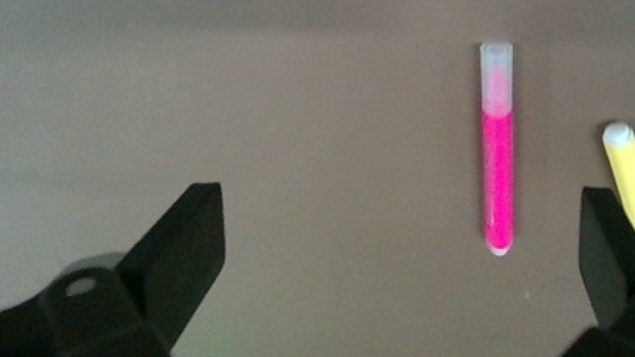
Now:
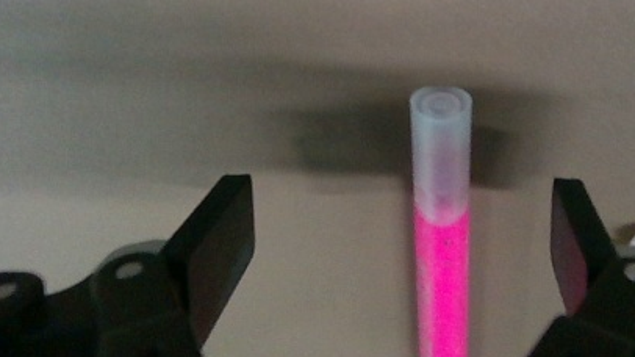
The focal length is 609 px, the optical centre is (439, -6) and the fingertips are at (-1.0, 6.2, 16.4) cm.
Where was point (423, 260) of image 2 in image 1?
[487, 141]
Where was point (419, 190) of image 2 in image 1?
[485, 97]
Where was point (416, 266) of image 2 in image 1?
[482, 145]
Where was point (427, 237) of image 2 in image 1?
[490, 125]
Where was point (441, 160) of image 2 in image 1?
[498, 79]
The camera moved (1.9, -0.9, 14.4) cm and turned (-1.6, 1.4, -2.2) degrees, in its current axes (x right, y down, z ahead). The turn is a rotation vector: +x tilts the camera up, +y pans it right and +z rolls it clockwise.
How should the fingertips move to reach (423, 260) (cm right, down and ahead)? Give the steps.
Same point in image 1: (487, 141)
Lens distortion: small
Without the rotation = (487, 141) rotated by (1.6, -1.4, 2.2) degrees = (466, 124)
Shift in y = 124 - 260 = -136 px
Pixels from centre = 124 - (-6) = 130 px
Depth = (focal length × move down - pixels from centre × move ahead) / shift = (609 × (-0.9) - 130 × 14.4) / (-136) = (-548.1 - 1872) / (-136) = -2420.1 / (-136) = 17.8 cm
Right of the camera = (x - centre x) × depth / focal length = (423 - 439) × 17.8 / 609 = -0.5 cm
Down from the camera = (y - centre y) × depth / focal length = (260 - (-6)) × 17.8 / 609 = 7.8 cm
From the fingertips = (right, down, depth) - fingertips = (-0.5, 7.8, 17.8) - (-1.0, 6.2, 16.4) = (0.5, 1.6, 1.4) cm
If I closed now, would that point be between the fingertips? maybe
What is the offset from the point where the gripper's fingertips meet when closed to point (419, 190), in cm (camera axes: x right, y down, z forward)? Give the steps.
Same point in image 1: (485, 97)
Lens distortion: small
Without the rotation = (485, 97) rotated by (1.6, -1.4, 2.2) degrees = (466, 81)
Shift in y = 81 - 190 = -109 px
Pixels from centre = 81 - (-6) = 87 px
Depth = (focal length × move down - pixels from centre × move ahead) / shift = (609 × (-0.9) - 87 × 14.4) / (-109) = (-548.1 - 1252.8) / (-109) = -1800.9 / (-109) = 16.5 cm
Right of the camera = (x - centre x) × depth / focal length = (419 - 439) × 16.5 / 609 = -0.5 cm
Down from the camera = (y - centre y) × depth / focal length = (190 - (-6)) × 16.5 / 609 = 5.3 cm
From the fingertips = (right, down, depth) - fingertips = (-0.5, 5.3, 16.5) - (-1.0, 6.2, 16.4) = (0.5, -0.9, 0.1) cm
If I closed now, would that point be between the fingertips? yes
